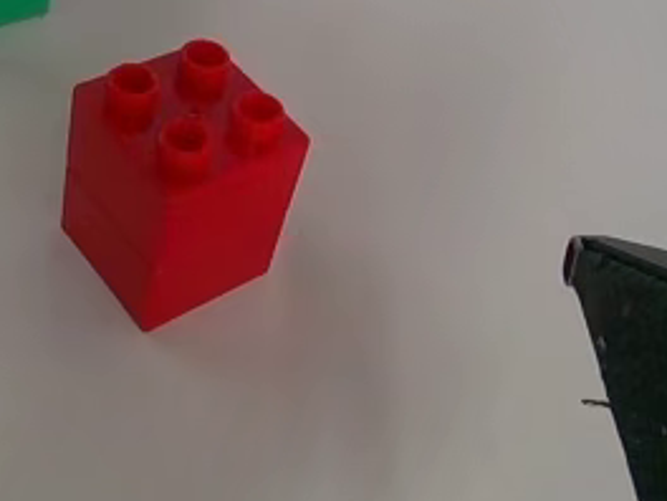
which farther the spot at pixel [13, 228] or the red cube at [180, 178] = The spot at pixel [13, 228].
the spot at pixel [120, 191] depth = 17.3 centimetres.
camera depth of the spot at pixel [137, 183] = 16.7 centimetres.
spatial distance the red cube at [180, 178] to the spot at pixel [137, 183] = 0.8 centimetres.
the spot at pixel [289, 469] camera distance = 17.6 centimetres.
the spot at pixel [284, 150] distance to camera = 17.8 centimetres.
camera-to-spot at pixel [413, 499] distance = 17.8 centimetres.
